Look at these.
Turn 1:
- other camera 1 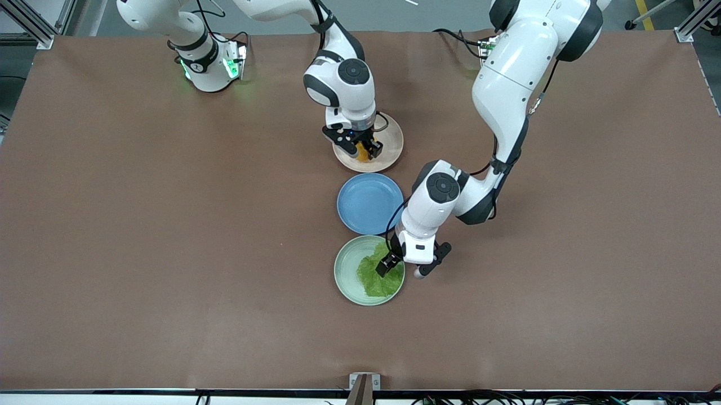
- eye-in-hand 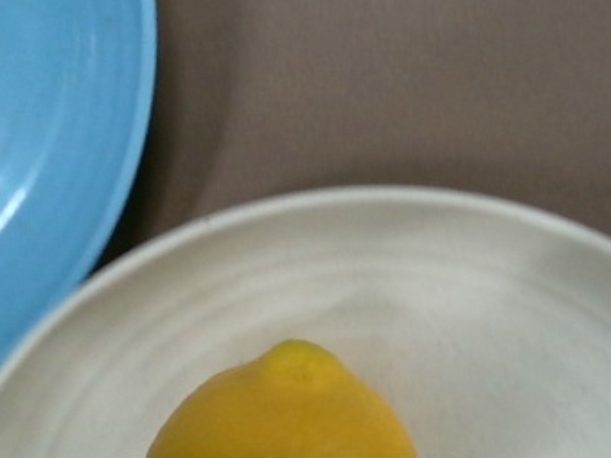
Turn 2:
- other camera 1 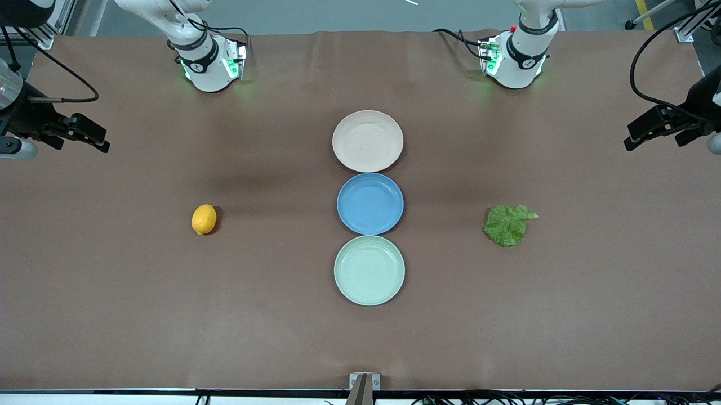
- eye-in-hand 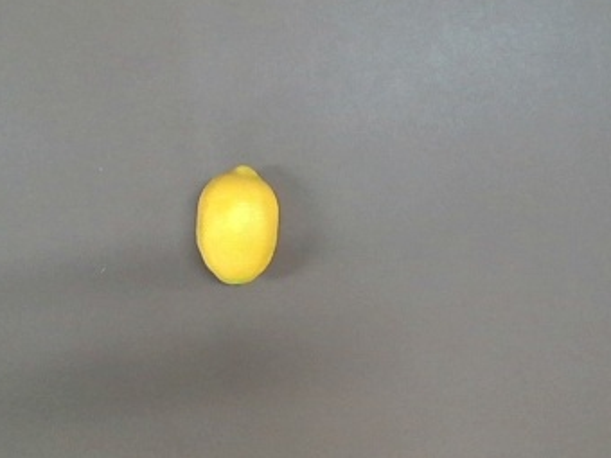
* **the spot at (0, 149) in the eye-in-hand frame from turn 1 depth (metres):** 0.187
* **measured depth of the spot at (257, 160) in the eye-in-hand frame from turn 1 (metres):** 0.184
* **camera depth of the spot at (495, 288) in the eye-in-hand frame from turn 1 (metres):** 0.163
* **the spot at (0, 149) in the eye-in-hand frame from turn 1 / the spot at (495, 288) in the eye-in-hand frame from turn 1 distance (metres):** 0.133
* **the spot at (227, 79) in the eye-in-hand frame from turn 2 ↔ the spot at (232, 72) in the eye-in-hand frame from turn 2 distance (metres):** 0.007
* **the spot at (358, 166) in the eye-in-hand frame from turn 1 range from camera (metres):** 0.182
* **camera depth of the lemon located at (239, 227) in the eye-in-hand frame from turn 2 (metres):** 0.514
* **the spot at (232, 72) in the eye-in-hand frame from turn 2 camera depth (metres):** 0.563
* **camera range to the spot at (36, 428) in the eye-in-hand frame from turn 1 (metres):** 0.179
